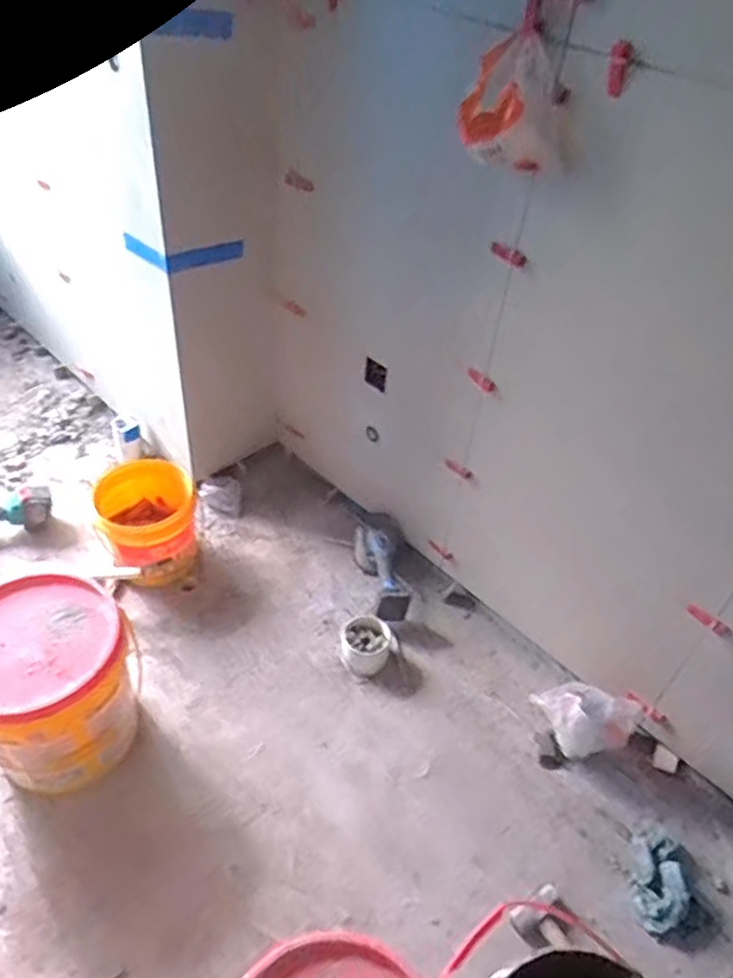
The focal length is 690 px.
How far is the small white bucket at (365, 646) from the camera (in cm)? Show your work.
Edge pixels: (365, 615), (365, 678)
True size ~ 15.1 cm
Apparent size = 678 - 615 = 63 px
Depth = focal length * true size / apparent size = 690 * 15.1 / 63 = 165.4 cm
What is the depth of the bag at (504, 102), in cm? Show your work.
Edge pixels: (517, 31), (517, 171)
True size ~ 21.8 cm
Apparent size = 171 - 31 = 140 px
Depth = focal length * true size / apparent size = 690 * 21.8 / 140 = 107.4 cm
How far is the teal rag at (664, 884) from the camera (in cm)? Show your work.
Edge pixels: (650, 828), (678, 934)
True size ~ 21.1 cm
Apparent size = sqrt((678 - 650)**2 + (934 - 828)**2) = 110 px
Depth = focal length * true size / apparent size = 690 * 21.1 / 110 = 132.4 cm
